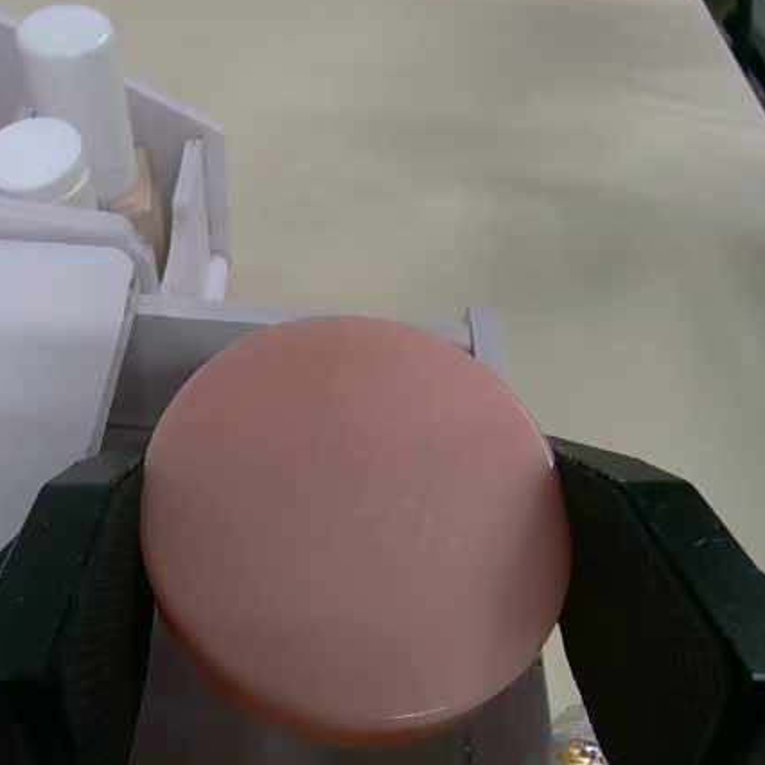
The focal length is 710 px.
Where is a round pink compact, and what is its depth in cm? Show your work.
Position in the image: (356, 532)
Endpoints: (356, 318), (356, 744)
Size in pixels = 744 − 318 = 426 px
Actual size ≈ 5.6 cm
Distance from the camera = focal length × actual size / size in pixels = 710 × 5.6 / 426 = 9.3 cm
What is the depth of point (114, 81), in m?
0.18
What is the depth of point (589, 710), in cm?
8.5
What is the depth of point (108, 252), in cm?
12.0
